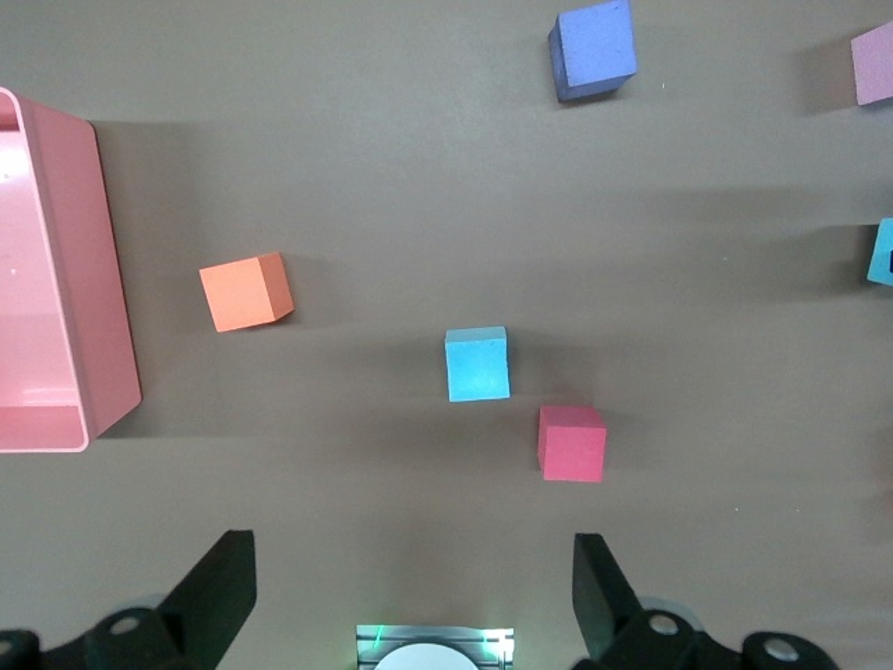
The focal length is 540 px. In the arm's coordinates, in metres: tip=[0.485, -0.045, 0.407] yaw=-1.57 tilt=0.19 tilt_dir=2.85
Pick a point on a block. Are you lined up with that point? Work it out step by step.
Block: at (590, 38)
Where the gripper would land: (461, 295)
Error right in the image ≈ 0.114 m
Error up in the image ≈ 0.227 m
Image right, in the arm's axes = (cos(yaw), sin(yaw)) = (cos(-1.57), sin(-1.57)) = (0.001, -1.000)
Image up, in the arm's axes = (-sin(yaw), cos(yaw)) = (1.000, 0.001)
Move = error right × image right + error up × image up = 0.114 × (0.001, -1.000) + 0.227 × (1.000, 0.001) = (0.227, -0.114) m
Target = tip + move = (0.485, -0.045) + (0.227, -0.114) = (0.712, -0.159) m
Distance to move = √(0.227² + (-0.114)²) = 0.254 m
Lined up (within 0.02 m)? 0.254 ≥ 0.02, so no
